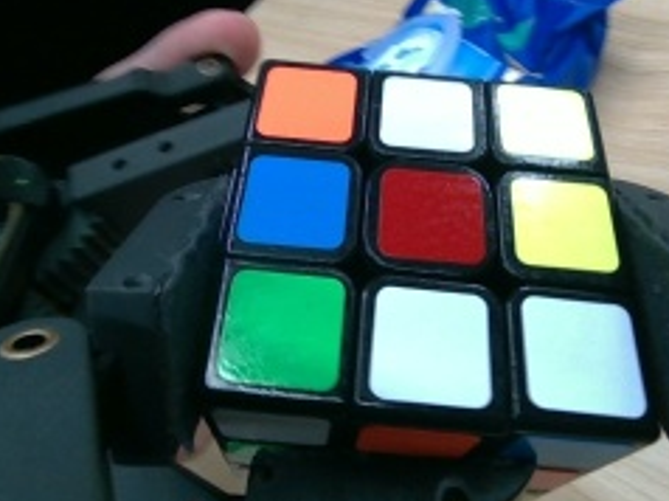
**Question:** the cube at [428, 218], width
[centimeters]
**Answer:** 5.3 centimeters

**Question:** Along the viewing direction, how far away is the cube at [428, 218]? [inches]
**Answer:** 3.2 inches

